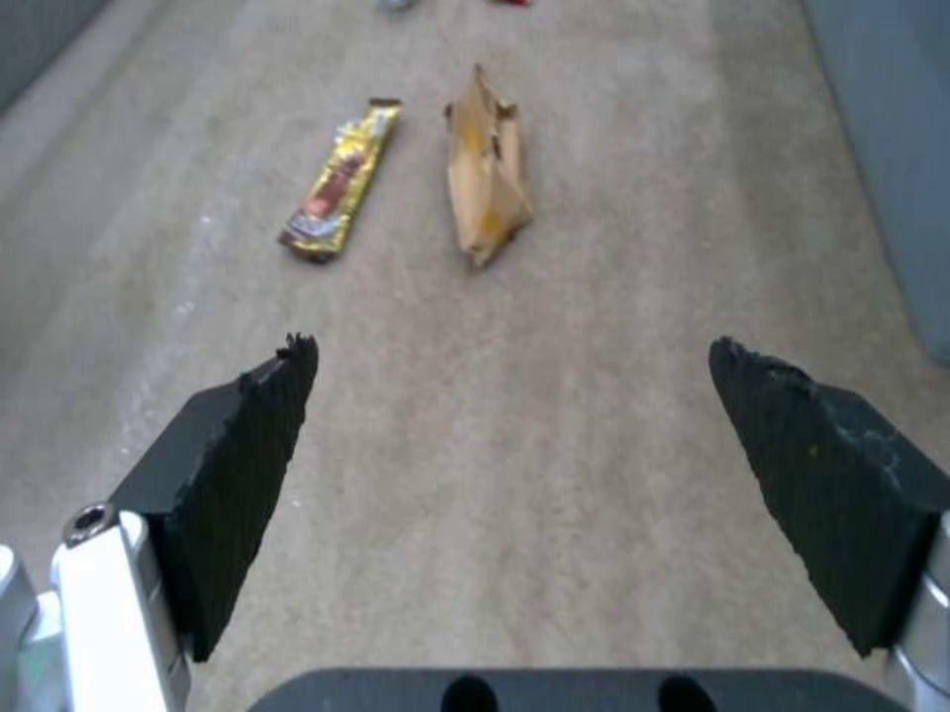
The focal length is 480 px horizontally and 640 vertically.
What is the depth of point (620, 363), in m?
0.43
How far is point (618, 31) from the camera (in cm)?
67.7
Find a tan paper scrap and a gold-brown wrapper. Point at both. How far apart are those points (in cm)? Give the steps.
Tan paper scrap: pixel (485, 169), depth ~ 48.2 cm
Gold-brown wrapper: pixel (342, 179), depth ~ 59.1 cm
Difference in the image plane ~ 17.5 cm
Depth difference = 59.1 - 48.2 = 10.9 cm
Straight-line distance = sqrt(difference in the image plane**2 + depth difference**2) = sqrt(17.5**2 + 10.9**2) = 20.6 cm
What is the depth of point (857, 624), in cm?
8.3
